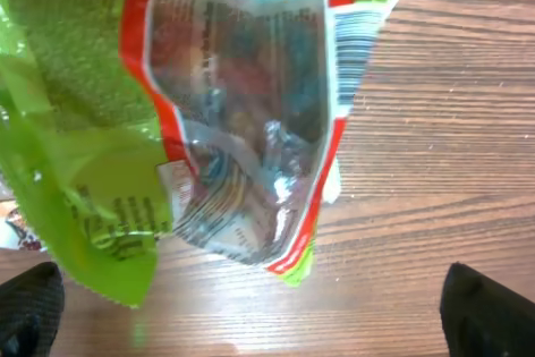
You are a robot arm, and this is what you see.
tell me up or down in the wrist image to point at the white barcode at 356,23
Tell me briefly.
Up, in the camera frame.
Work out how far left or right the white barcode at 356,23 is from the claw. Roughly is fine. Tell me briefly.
From here, 4 centimetres to the right.
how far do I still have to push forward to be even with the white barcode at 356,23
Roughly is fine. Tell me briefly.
7 centimetres from the fingertips.
